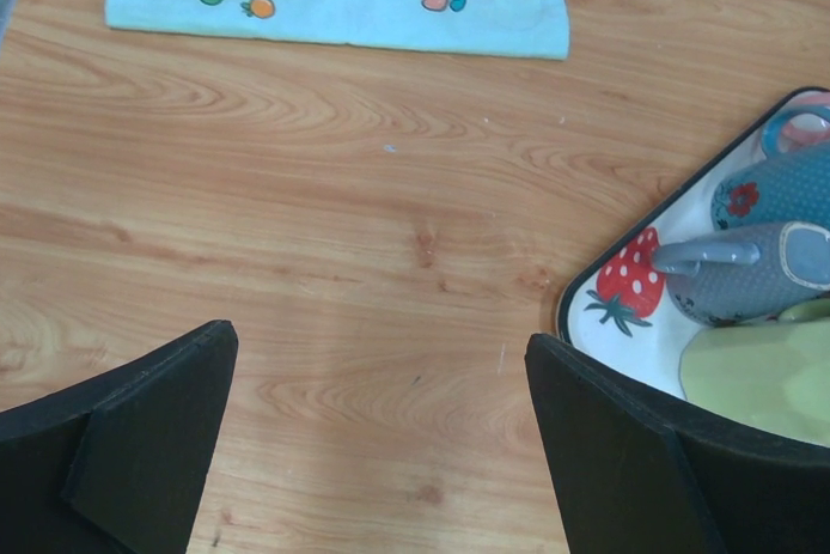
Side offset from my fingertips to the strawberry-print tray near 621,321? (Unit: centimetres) right 17.9
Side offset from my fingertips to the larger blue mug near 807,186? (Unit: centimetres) right 28.4
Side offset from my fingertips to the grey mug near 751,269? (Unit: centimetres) right 23.7
